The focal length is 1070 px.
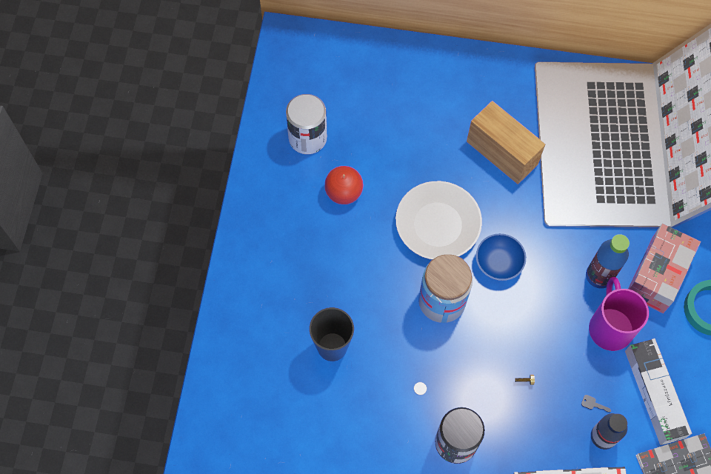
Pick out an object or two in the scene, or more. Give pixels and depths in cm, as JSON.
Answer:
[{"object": "box", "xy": [658, 392], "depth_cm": 183.8}, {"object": "block", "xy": [505, 142], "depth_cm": 197.4}]

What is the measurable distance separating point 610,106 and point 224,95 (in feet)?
3.816

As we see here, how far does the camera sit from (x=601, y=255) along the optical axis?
1856mm

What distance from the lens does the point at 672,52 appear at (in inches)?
81.83

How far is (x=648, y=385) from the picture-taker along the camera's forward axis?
1.843 m

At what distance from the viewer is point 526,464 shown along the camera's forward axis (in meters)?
1.829

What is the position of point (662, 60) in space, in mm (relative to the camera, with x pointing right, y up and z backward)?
(605, 348, -2102)

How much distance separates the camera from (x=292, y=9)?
2183 mm

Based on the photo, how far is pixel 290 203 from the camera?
2014 millimetres

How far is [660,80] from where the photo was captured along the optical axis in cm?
209.6

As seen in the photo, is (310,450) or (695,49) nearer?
(310,450)

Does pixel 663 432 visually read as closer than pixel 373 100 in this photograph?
Yes

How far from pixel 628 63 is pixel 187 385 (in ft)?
3.499

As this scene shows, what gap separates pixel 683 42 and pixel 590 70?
0.183 meters

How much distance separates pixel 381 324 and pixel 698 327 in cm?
56.9

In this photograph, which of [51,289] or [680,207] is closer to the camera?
[680,207]

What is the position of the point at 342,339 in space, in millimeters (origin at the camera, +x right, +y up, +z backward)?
(-23, -184, -1908)

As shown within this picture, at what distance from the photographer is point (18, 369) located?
2573 mm
